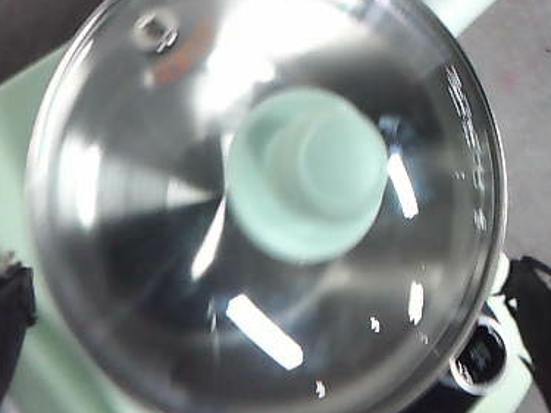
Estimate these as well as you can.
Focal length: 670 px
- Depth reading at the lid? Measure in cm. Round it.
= 18
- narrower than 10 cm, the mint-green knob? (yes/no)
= yes
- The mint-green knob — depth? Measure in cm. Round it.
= 17
